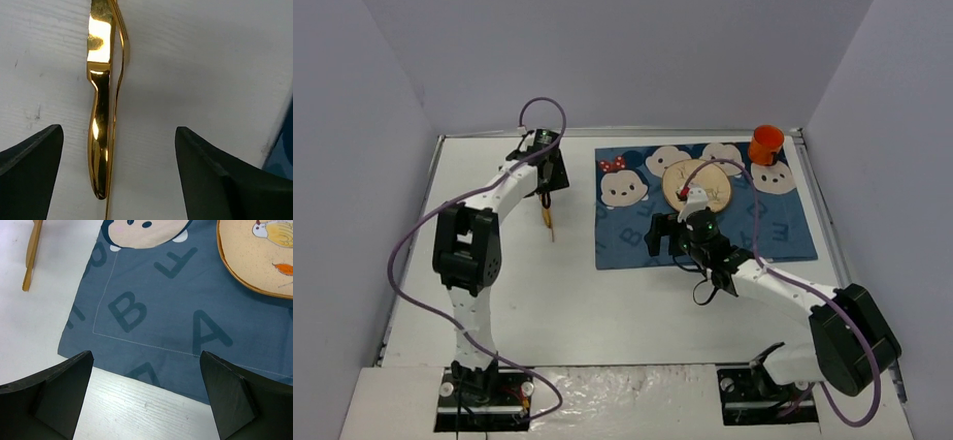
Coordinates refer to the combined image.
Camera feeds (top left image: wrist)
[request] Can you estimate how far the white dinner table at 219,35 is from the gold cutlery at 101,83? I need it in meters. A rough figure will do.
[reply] Close to 0.10m.
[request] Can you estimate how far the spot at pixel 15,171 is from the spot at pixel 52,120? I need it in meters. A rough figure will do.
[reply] Close to 0.13m.
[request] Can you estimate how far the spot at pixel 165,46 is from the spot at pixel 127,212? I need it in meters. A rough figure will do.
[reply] Close to 0.14m.
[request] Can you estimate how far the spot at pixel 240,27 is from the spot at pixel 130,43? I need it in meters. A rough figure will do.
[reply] Close to 0.08m.
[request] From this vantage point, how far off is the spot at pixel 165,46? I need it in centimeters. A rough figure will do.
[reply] Approximately 20cm.
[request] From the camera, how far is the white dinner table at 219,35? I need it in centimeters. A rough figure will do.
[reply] The depth is 20cm.
